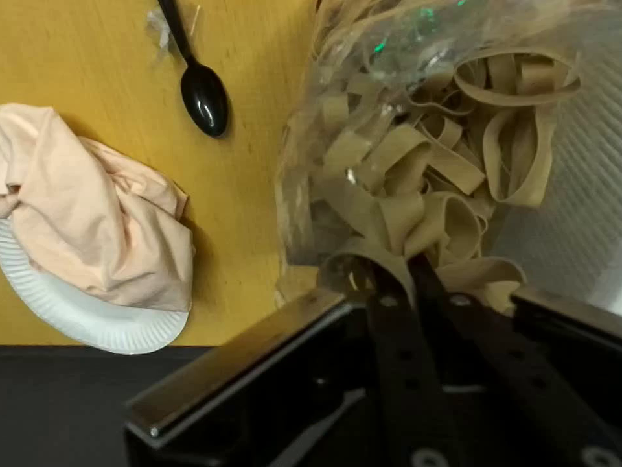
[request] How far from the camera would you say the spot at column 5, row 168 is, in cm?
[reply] It's roughly 40.5cm from the lens.
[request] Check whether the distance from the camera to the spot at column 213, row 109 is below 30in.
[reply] yes
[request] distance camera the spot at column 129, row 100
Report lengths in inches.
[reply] I'd estimate 16.2in.
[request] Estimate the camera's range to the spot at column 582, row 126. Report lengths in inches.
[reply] Close to 11.2in.
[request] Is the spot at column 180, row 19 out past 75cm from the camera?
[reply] no
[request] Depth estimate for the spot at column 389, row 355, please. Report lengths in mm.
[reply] It's roughly 96mm from the lens.
